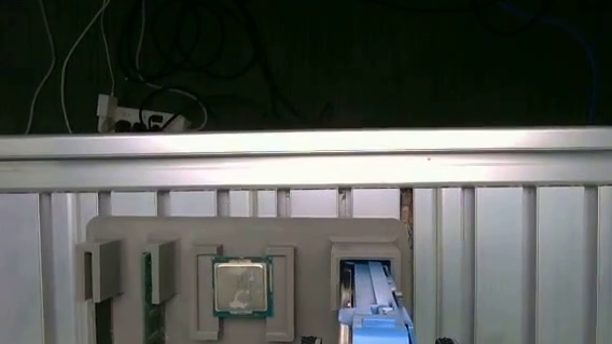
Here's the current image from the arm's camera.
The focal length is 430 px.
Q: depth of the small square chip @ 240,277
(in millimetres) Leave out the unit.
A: 259
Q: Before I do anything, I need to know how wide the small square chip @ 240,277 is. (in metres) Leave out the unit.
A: 0.035
